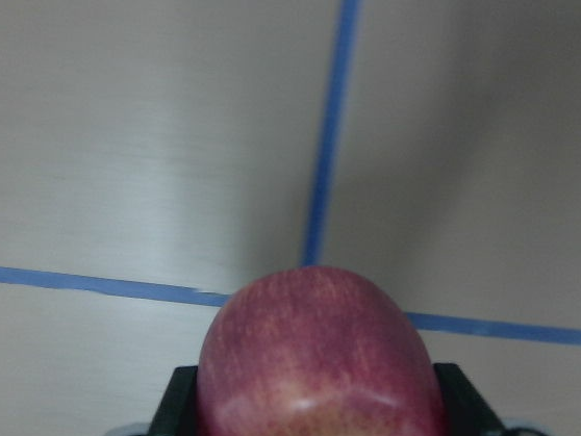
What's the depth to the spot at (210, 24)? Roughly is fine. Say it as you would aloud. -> two hundred fifty millimetres
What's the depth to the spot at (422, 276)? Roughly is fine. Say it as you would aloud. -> two hundred seventy-nine millimetres
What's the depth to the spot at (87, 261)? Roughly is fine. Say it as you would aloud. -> two hundred eighty-one millimetres
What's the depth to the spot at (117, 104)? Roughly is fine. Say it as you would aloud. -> two hundred sixty millimetres
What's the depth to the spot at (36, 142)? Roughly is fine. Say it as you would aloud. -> two hundred sixty-six millimetres
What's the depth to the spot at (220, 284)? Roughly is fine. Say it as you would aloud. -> two hundred eighty-two millimetres
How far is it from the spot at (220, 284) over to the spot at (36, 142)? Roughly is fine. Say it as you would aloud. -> one hundred thirty-one millimetres
